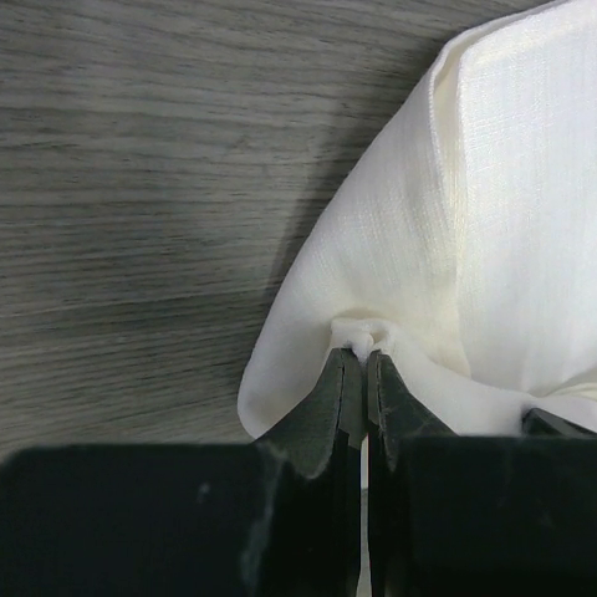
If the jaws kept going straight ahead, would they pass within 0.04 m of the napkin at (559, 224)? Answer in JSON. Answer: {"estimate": false}
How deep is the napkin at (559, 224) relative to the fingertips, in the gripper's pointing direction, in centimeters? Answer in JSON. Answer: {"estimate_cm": 7.5}
